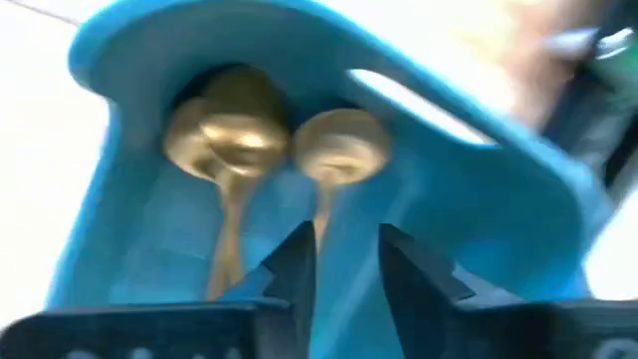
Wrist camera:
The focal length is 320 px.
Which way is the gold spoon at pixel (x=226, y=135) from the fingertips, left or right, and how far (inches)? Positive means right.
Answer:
-1.7
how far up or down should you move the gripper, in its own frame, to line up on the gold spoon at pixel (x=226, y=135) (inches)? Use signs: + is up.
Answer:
1.3
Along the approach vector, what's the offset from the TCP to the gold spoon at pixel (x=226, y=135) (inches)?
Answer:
0.4
